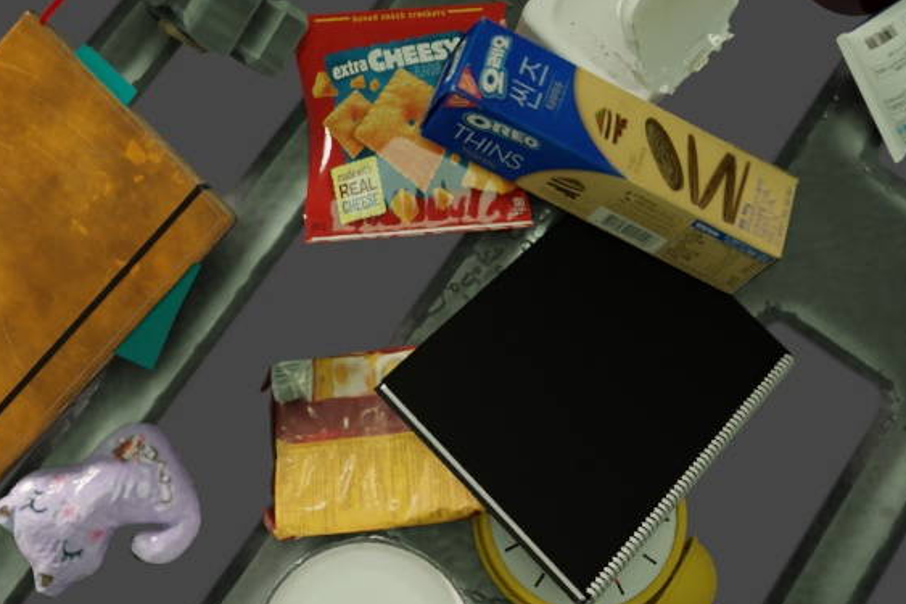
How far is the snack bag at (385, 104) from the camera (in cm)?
85.5
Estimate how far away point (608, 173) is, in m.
0.79
